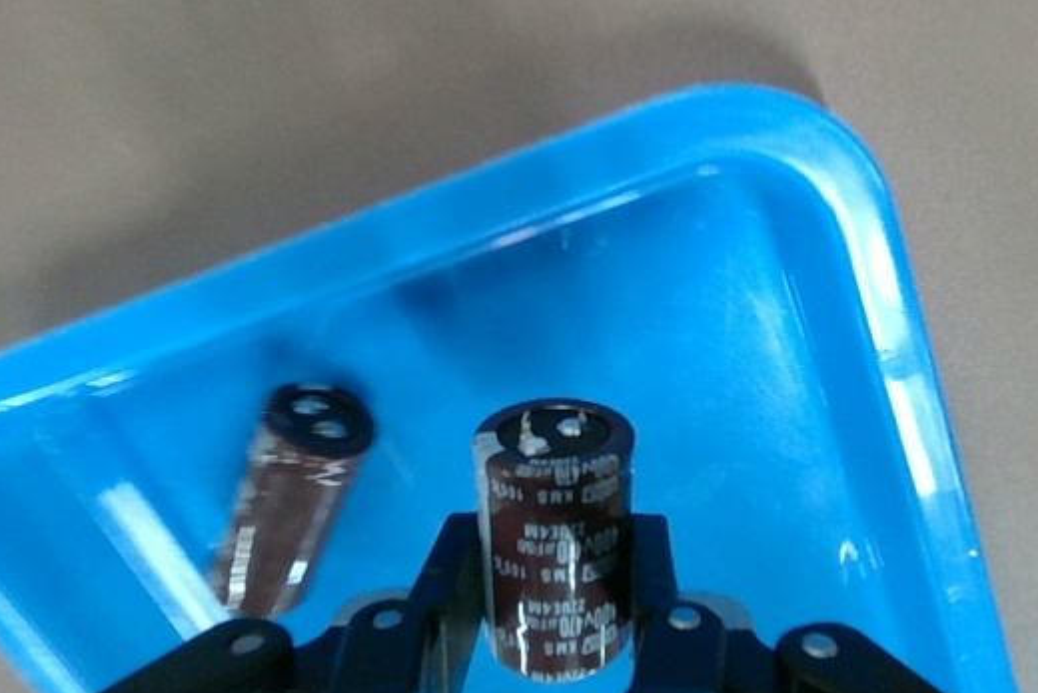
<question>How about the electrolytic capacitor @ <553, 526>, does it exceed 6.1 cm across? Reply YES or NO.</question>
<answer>NO</answer>
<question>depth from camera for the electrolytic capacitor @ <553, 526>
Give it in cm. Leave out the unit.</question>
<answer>13.7</answer>
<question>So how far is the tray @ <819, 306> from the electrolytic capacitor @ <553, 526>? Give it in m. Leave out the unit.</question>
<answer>0.085</answer>
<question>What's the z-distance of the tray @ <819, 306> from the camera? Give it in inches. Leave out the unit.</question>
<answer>7.2</answer>
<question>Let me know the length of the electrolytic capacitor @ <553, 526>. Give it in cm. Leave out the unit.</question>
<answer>5.3</answer>
